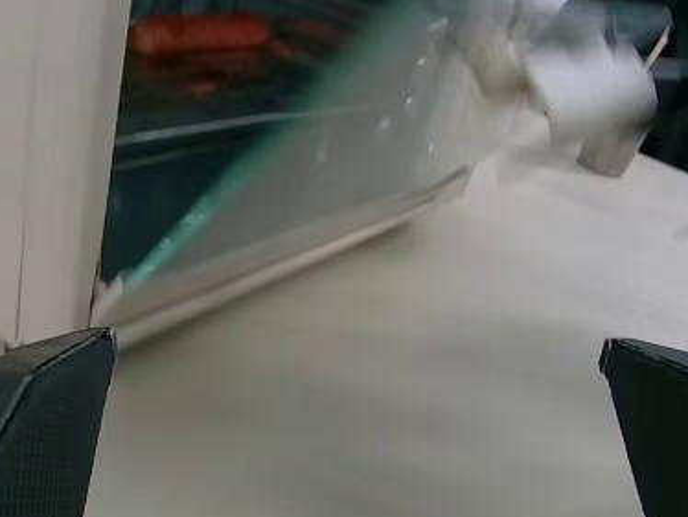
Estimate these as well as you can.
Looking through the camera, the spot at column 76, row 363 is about 8 cm away.
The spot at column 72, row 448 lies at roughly 8 cm from the camera.
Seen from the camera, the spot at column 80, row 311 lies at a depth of 21 cm.
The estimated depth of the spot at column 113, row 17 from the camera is 18 cm.
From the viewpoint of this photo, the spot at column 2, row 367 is 7 cm away.
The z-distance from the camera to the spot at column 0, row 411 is 7 cm.
